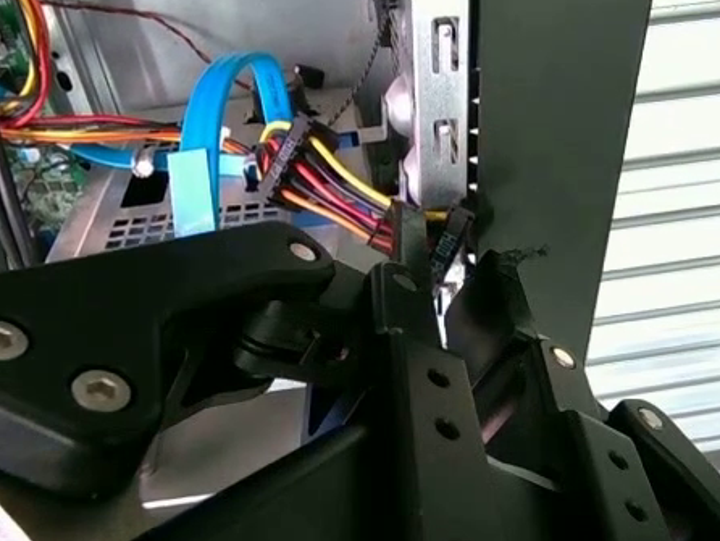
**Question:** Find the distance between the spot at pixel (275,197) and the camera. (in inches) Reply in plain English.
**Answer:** Estimated at 6.6 inches.

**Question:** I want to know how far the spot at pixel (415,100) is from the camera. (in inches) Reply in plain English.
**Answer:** 5.7 inches.

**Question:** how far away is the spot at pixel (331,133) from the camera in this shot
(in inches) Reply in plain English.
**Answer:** 6.6 inches.

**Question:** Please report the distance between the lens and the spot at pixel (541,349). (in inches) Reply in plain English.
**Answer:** 4.8 inches.

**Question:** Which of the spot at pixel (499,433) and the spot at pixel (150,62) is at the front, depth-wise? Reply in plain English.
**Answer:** Going with the spot at pixel (499,433).

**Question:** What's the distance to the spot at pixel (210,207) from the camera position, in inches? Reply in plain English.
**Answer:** Looks like 5.0 inches.

